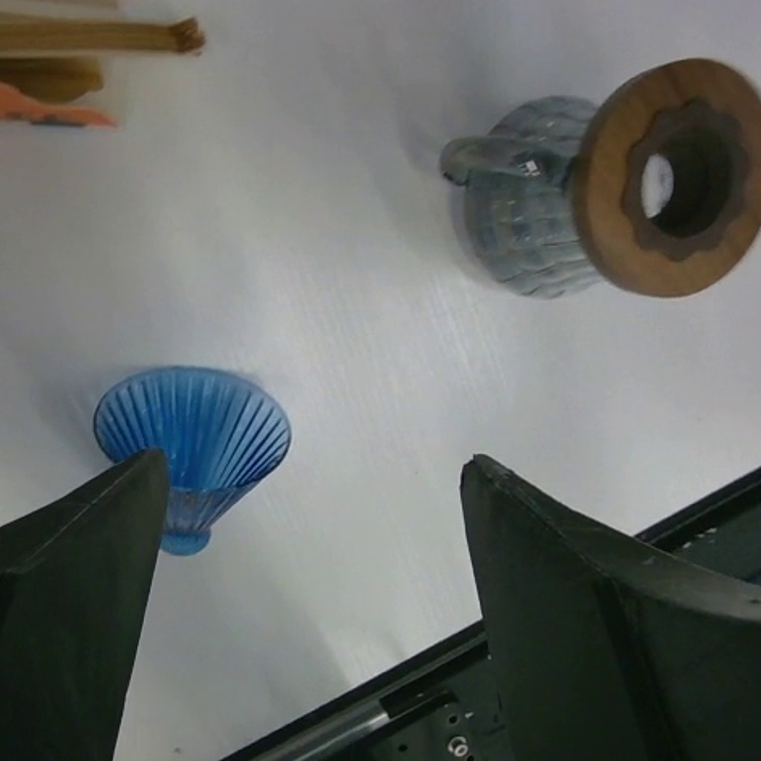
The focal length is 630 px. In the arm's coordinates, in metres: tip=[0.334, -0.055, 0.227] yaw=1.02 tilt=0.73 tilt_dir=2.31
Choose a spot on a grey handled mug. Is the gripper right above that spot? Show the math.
Grey handled mug: at (525, 194)
Going straight down, the gripper lands at: (223, 359)
Error right in the picture ≈ 0.140 m
Error up in the picture ≈ 0.083 m
Picture right, in the arm's axes = (cos(yaw), sin(yaw)) = (cos(1.02), sin(1.02)) = (0.523, 0.852)
Picture up, in the arm's axes = (-sin(yaw), cos(yaw)) = (-0.852, 0.523)
Move = error right × picture right + error up × picture up = 0.140 × (0.523, 0.852) + 0.083 × (-0.852, 0.523) = (0.003, 0.163) m
New position = tip + move = (0.334, -0.055) + (0.003, 0.163) = (0.337, 0.108) m
Distance to move = √(0.003² + 0.163²) = 0.163 m
Lined up (within 0.02 m)? 0.163 ≥ 0.02, so no
